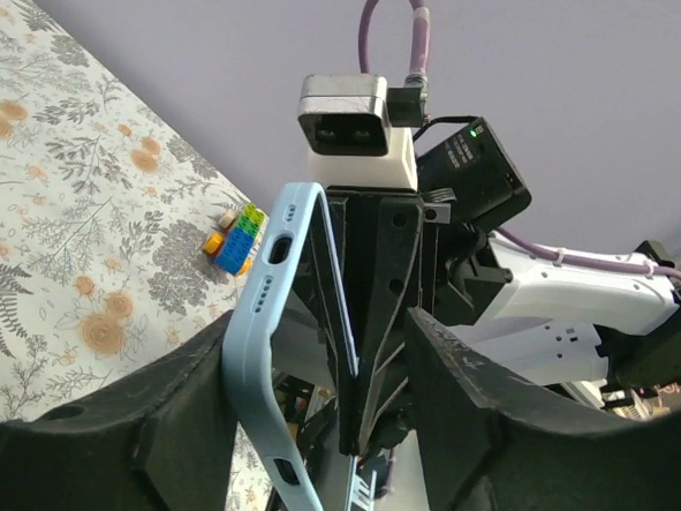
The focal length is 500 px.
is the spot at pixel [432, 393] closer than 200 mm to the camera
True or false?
True.
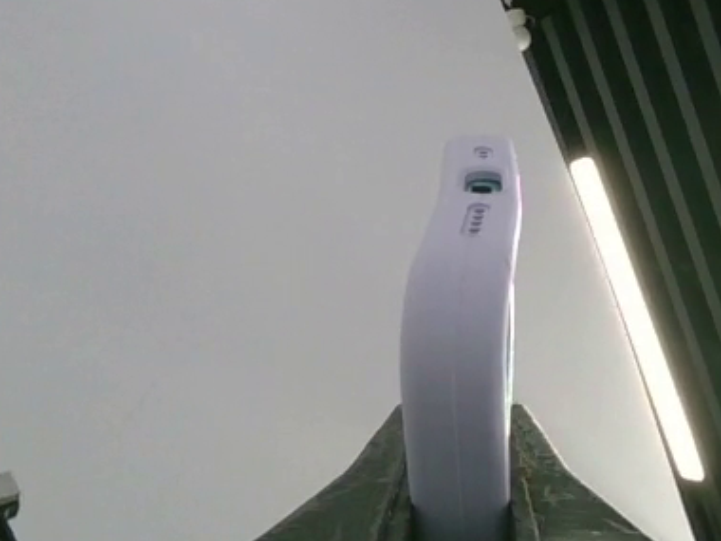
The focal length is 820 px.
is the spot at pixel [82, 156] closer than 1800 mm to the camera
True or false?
True.
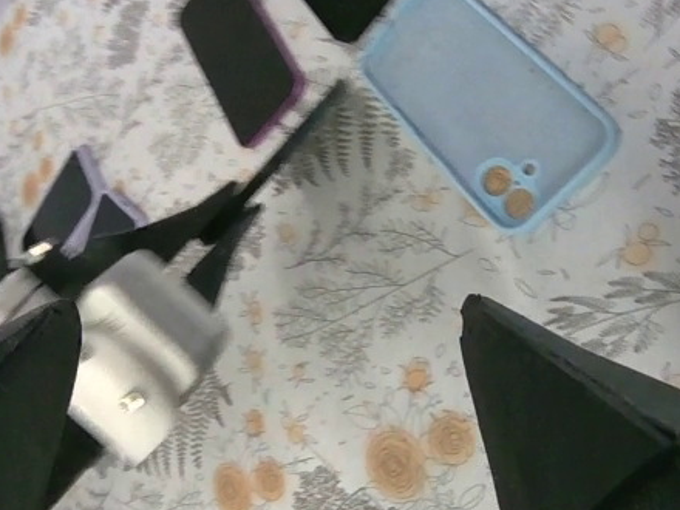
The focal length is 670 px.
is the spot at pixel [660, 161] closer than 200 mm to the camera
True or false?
False.
